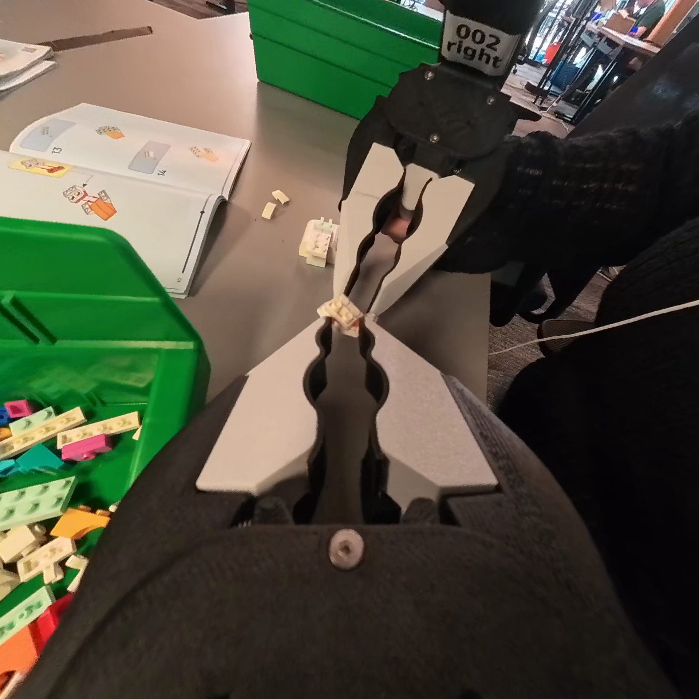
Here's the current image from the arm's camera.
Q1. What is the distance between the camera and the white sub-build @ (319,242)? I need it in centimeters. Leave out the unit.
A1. 22.8

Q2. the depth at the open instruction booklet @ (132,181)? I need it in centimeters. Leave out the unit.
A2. 23.4

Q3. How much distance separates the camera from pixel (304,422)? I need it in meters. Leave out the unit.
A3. 0.079

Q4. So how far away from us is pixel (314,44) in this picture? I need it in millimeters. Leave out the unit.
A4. 392

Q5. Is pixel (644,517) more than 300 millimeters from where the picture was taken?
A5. no

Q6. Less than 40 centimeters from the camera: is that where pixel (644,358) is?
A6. yes

